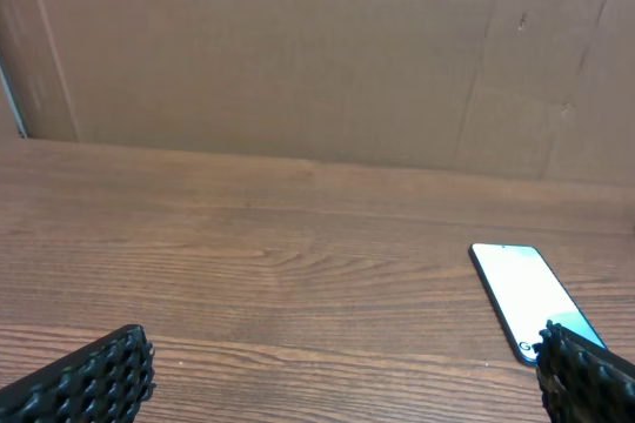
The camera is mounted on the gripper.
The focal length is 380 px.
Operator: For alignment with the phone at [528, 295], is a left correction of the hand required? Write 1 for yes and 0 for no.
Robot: 0
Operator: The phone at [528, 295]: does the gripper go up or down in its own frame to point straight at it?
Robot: down
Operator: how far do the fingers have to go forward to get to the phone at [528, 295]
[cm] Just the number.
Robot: 21.6
